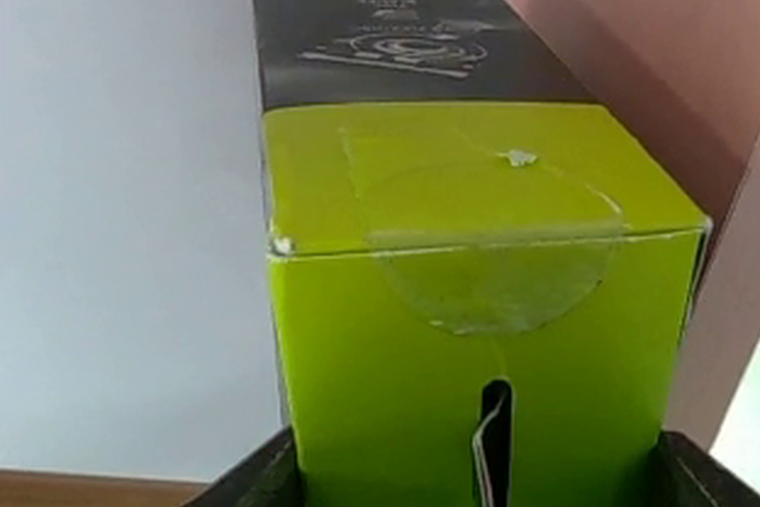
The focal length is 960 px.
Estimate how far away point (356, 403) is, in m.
0.116
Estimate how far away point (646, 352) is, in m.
0.118
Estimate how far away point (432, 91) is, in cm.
14.4
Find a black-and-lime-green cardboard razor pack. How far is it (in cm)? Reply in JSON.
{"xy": [483, 252], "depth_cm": 10.8}
